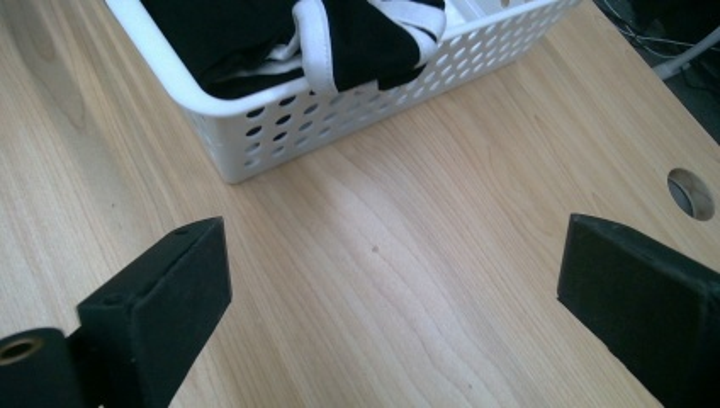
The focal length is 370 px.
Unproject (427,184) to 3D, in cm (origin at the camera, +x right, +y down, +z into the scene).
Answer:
(4.5, -1.3, 24.5)

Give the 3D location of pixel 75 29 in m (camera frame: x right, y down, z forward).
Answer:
(-0.168, -0.103, 0.217)

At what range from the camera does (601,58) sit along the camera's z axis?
356 mm

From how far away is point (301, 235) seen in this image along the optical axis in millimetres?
209

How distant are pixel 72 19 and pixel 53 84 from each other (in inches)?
1.86

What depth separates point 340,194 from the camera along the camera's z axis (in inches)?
8.84

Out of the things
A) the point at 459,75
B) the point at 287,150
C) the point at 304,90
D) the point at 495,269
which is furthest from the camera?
the point at 459,75

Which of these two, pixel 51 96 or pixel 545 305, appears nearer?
pixel 51 96

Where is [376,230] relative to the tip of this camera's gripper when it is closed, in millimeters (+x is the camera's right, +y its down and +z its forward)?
(1, 9, 110)

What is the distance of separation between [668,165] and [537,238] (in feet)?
0.576

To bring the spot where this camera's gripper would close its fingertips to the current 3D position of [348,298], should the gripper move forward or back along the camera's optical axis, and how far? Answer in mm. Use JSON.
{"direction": "forward", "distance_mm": 91}

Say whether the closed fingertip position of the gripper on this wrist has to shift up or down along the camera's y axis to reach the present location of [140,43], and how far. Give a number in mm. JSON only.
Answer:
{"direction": "up", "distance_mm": 65}

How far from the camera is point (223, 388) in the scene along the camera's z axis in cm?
17.2

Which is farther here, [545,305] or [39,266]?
[545,305]

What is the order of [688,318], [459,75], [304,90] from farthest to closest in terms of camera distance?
1. [459,75]
2. [304,90]
3. [688,318]

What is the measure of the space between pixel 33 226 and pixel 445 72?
9.47 inches

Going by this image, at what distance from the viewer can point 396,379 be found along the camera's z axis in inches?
7.68

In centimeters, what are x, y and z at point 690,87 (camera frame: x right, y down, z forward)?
(144.8, -50.8, 160.5)

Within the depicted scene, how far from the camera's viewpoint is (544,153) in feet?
0.940

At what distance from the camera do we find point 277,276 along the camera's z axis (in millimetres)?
197

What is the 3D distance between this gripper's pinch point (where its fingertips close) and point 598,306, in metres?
0.056

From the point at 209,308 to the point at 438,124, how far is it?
0.223 meters

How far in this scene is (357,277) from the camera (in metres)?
0.209

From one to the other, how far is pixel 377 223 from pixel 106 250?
5.63 inches

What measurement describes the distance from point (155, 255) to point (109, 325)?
0.018 meters

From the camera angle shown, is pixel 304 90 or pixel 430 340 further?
pixel 430 340

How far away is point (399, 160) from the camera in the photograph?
0.246 m
